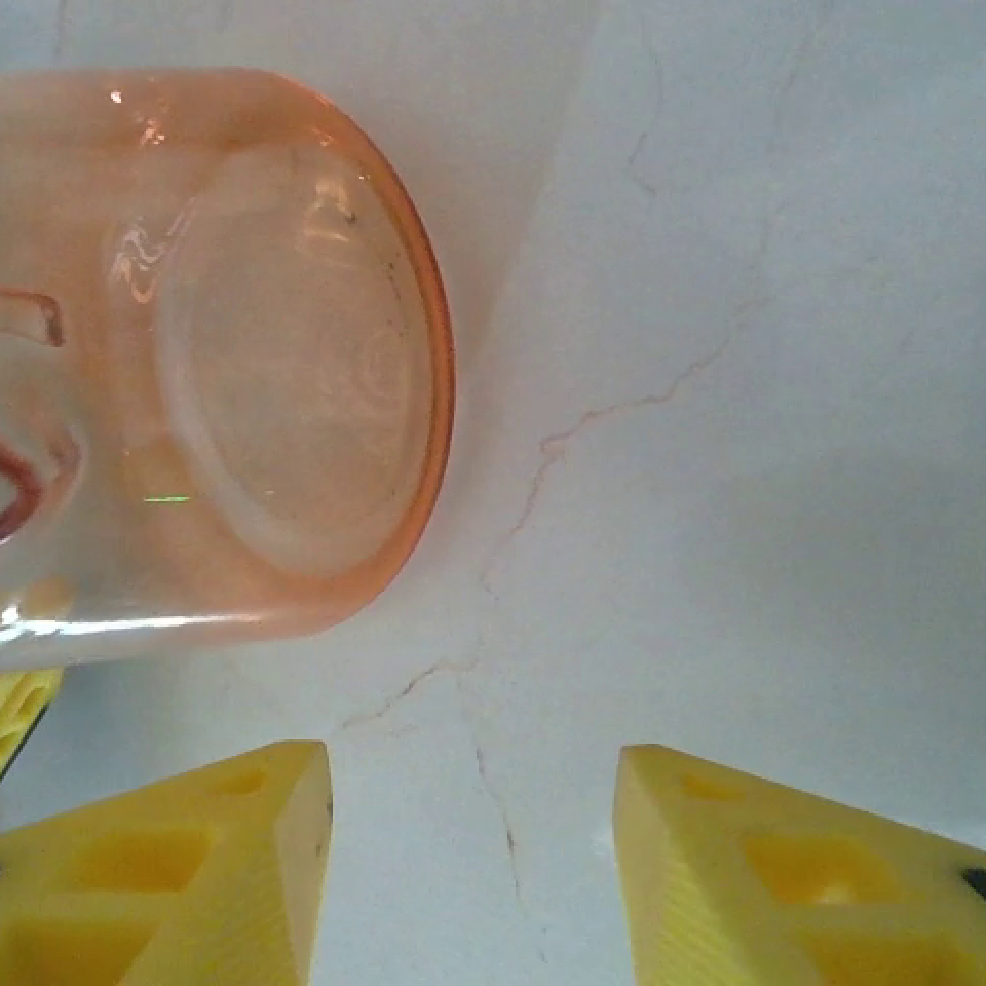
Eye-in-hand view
<question>Side offset from my fingertips to the dripper at pixel (220, 348)? No need to be exact.</question>
<answer>5cm left</answer>
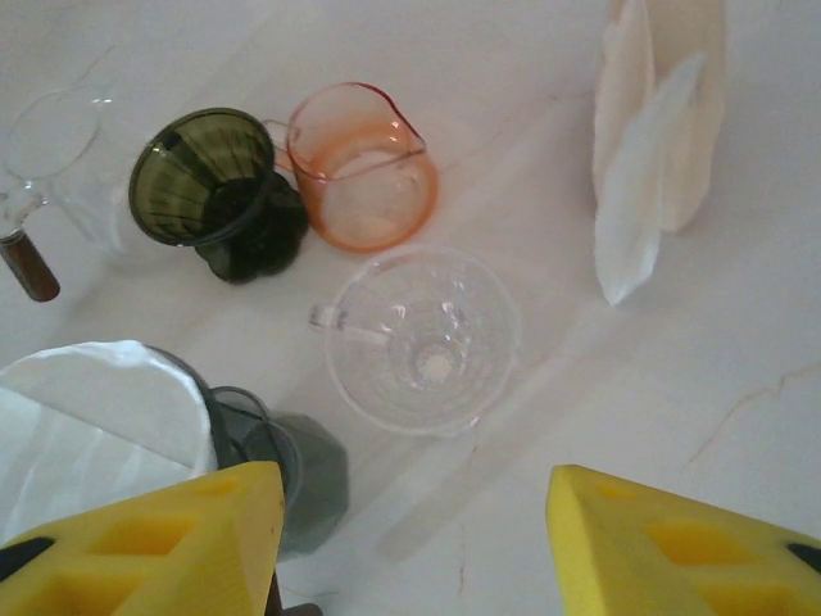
<question>Side offset from my fingertips to the dark green dripper at pixel (205, 173)? No need to be exact.</question>
<answer>15cm left</answer>
